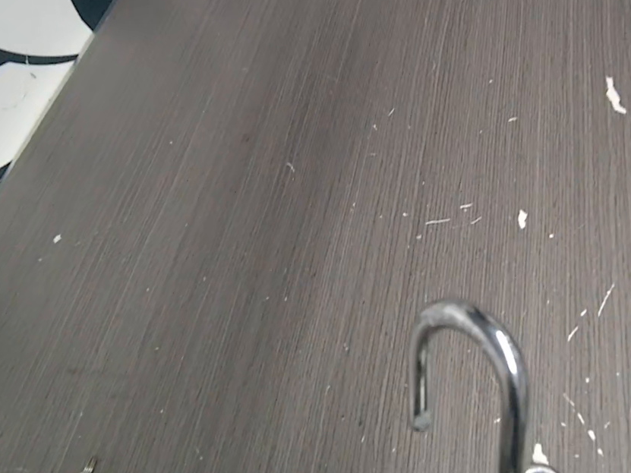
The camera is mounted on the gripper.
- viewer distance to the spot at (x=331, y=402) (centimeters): 30.7
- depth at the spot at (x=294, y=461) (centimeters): 29.8
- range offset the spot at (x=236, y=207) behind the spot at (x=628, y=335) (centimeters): 18.2
